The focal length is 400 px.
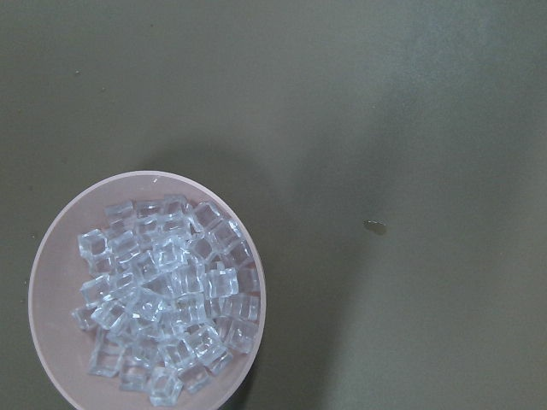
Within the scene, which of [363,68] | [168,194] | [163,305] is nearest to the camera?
[163,305]

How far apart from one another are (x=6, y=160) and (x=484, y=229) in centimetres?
51.6

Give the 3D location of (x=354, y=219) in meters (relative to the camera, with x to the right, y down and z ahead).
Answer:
(0.075, 0.015, 0.374)

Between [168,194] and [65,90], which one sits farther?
[65,90]

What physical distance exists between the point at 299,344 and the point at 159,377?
0.128 m

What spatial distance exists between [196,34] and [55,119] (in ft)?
0.619

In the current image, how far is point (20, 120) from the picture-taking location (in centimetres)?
46.0

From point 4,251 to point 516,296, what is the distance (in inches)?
20.77

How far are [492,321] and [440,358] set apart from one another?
55 mm

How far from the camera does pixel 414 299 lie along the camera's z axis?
0.357 metres

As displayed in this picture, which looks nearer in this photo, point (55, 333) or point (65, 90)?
point (55, 333)

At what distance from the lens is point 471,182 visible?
357 mm

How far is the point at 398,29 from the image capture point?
0.385 meters

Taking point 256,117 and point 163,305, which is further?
point 256,117

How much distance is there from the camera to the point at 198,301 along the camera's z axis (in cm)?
33.8

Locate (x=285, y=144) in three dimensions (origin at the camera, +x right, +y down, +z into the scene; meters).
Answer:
(0.011, -0.059, 0.395)

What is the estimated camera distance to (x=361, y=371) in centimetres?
35.9

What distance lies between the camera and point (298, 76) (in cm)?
39.9

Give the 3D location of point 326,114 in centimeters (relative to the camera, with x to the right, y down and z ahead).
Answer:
(5.2, -8.8, 39.0)

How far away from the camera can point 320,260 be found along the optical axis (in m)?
0.377

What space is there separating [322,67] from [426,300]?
243mm

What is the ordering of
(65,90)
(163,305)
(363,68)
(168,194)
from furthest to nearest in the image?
1. (65,90)
2. (363,68)
3. (168,194)
4. (163,305)

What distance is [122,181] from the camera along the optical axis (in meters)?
0.327
